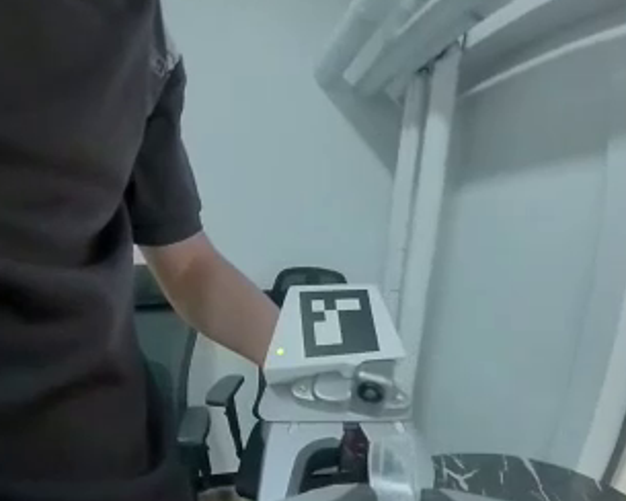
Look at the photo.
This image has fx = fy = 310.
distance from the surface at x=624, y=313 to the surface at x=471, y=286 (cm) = 54.7
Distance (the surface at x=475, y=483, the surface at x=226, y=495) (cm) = 115.1
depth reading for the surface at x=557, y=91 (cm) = 74.2
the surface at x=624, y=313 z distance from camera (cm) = 46.5
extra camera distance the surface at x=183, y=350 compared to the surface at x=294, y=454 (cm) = 85.6
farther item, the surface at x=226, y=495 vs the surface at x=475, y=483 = surface at x=226, y=495
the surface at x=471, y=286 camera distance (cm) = 99.4
